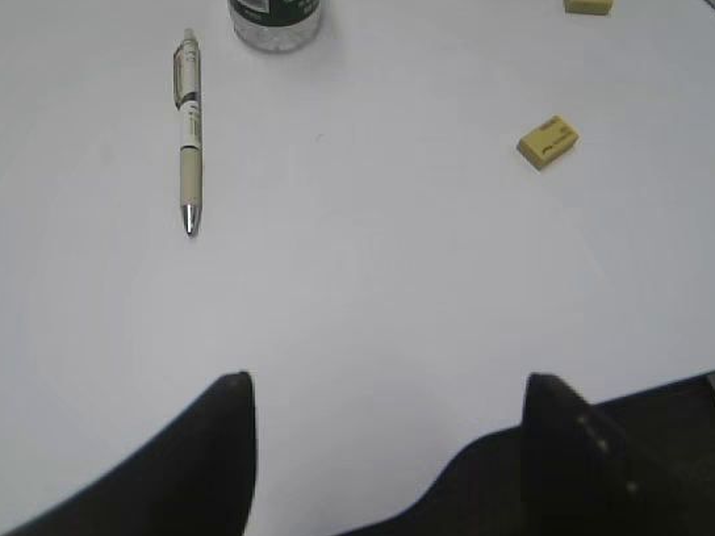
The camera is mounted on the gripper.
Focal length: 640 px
Prompt: Please tell me the depth of the spot at [304, 143] as seen from the camera.
Response: 39.6cm

Prompt: Is the spot at [557, 29] nearer to the point the photo was taken from than the spot at [362, 180]? (yes/no)
Response: No

Prompt: Which sits in front relative to the camera, the spot at [593, 524] or the spot at [659, 96]?
Response: The spot at [593, 524]

Prompt: How distant is the spot at [557, 29] from the spot at [593, 524]?
Response: 43.3cm

